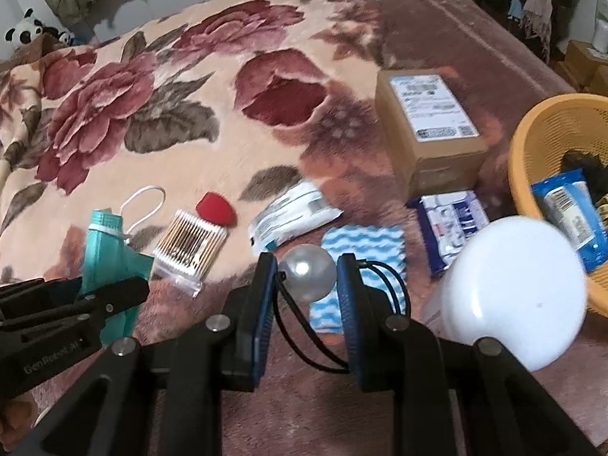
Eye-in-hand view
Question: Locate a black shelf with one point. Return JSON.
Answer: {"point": null}

Question: Say the depth of the cotton swabs. Use metres. Return JSON.
Answer: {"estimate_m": 0.349}

Question: Locate any cloth and estimate the distance from the camera (metres). Return JSON.
Answer: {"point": [366, 239], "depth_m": 0.300}

